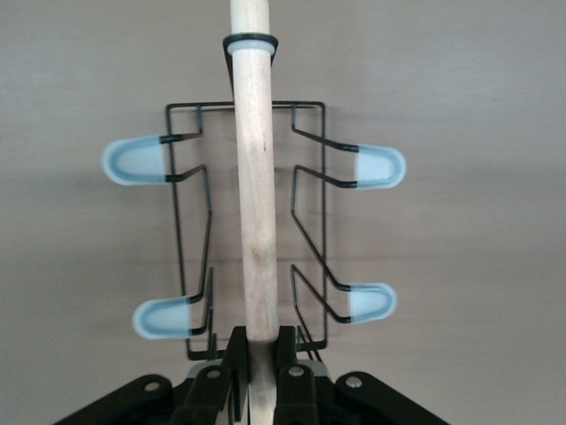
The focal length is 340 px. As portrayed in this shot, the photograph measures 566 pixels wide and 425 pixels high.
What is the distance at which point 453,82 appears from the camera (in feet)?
0.986

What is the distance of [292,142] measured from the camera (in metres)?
0.310

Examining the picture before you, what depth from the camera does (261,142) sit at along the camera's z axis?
0.422ft

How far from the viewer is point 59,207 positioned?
32.0cm

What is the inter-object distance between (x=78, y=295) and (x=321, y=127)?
290mm

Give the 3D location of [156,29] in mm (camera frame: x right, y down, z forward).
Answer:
(-108, -157, 286)

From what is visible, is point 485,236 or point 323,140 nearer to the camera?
point 323,140

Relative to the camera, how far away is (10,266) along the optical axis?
0.333 meters

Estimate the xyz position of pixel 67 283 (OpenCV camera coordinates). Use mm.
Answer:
(-217, 67, 338)

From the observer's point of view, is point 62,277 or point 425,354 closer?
point 62,277

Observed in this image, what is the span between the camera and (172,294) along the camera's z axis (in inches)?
13.49

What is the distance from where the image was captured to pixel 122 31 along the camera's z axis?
0.938 feet

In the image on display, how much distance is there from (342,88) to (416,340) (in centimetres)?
26.6

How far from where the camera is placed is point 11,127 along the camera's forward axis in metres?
0.302

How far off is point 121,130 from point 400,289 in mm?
305

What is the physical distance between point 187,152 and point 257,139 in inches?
7.90

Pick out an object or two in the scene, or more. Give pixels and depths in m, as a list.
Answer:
- holder (309, 231): 0.330 m
- rod (255, 176): 0.130 m

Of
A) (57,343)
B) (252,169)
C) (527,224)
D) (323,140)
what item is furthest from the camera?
(57,343)
